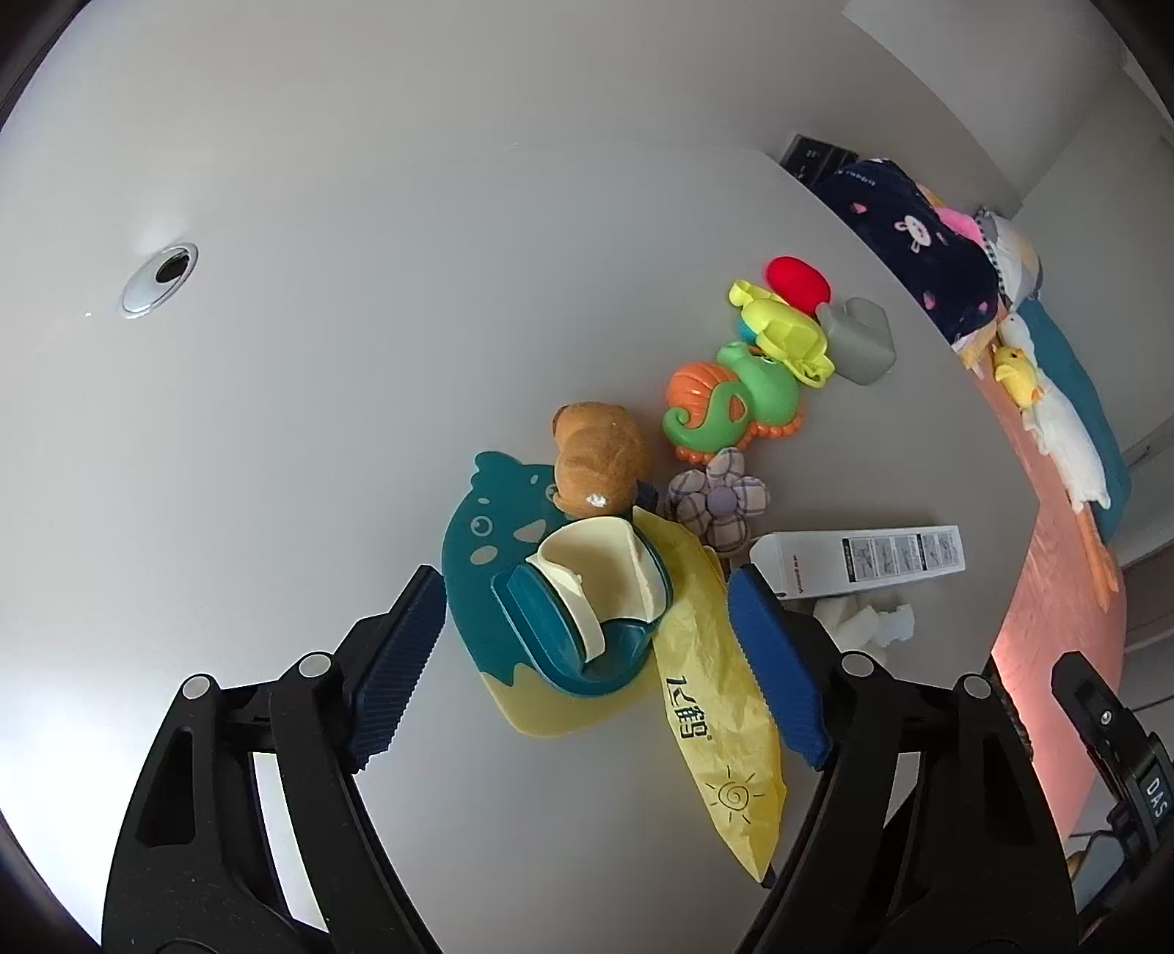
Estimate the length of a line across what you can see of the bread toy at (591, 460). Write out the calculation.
True size ≈ 3.2 cm
Endpoints: (556, 460), (653, 461)
Size in pixels = √((653 - 556)² + (461 - 460)²) = 97 px
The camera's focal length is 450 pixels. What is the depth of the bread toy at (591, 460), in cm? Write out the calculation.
Distance = focal length × true size / size in pixels = 450 × 3.2 / 97 = 14.8 cm
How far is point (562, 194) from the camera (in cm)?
25.4
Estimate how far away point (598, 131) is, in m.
0.299
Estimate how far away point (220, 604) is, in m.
0.116
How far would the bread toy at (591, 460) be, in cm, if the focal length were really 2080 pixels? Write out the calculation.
Distance = focal length × true size / size in pixels = 2080 × 3.2 / 97 = 68.6 cm
